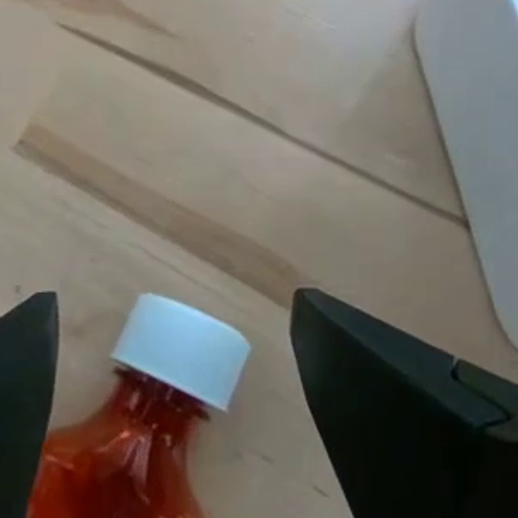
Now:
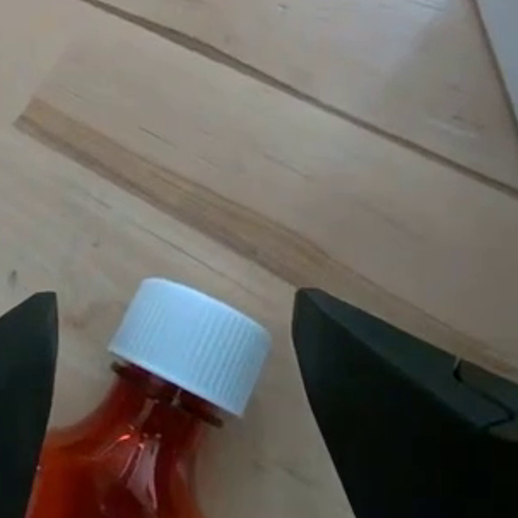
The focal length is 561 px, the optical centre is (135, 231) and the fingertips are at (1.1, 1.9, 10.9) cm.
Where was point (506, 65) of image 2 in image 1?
[441, 110]
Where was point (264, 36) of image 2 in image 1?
[240, 75]
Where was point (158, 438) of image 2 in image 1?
[154, 431]
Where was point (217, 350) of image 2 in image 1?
[205, 354]
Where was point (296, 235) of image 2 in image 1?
[268, 252]
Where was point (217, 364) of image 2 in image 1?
[205, 367]
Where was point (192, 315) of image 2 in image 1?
[183, 325]
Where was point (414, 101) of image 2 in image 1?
[367, 136]
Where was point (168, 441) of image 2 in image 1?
[164, 434]
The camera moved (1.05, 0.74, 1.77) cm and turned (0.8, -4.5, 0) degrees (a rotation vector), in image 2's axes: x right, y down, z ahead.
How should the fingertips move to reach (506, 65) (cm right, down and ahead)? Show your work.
Match in image 1: (441, 110)
Lens distortion: small
With the camera's turn undone = (441, 110) rotated by (-0.8, 4.5, 0) degrees = (500, 113)
Disparity in y = 113 - 65 = 48 px
Pixels from centre = 113 - 231 = -118 px
Depth = (focal length * move down - pixels from centre * move ahead) / disparity = (561 * 0.74 - (-118) * 1.77) / 48 = (415.14 - (-208.86)) / 48 = 624 / 48 = 13.0 cm
Right of the camera = (x - centre x) * depth / focal length = (506 - 135) * 13.0 / 561 = 8.6 cm
Down from the camera = (y - centre y) * depth / focal length = (65 - 231) * 13.0 / 561 = -3.8 cm
From the fingertips = (right, down, depth) - fingertips = (8.6, -3.8, 13.0) - (1.1, 1.9, 10.9) = (7.5, -5.7, 2.1) cm
Would the fingertips close on that exact spot? no
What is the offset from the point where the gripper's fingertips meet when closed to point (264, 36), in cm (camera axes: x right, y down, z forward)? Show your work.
Match in image 1: (240, 75)
Lens distortion: small
With the camera's turn undone = (240, 75) rotated by (-0.8, 4.5, 0) degrees = (286, 81)
Disparity in y = 81 - 36 = 45 px
Pixels from centre = 81 - 231 = -150 px
Depth = (focal length * move down - pixels from centre * move ahead) / disparity = (561 * 0.74 - (-150) * 1.77) / 45 = (415.14 - (-265.5)) / 45 = 680.64 / 45 = 15.1 cm
Right of the camera = (x - centre x) * depth / focal length = (264 - 135) * 15.1 / 561 = 3.5 cm
Down from the camera = (y - centre y) * depth / focal length = (36 - 231) * 15.1 / 561 = -5.2 cm
From the fingertips = (right, down, depth) - fingertips = (3.5, -5.2, 15.1) - (1.1, 1.9, 10.9) = (2.4, -7.1, 4.2) cm
Would the fingertips close on that exact spot? no
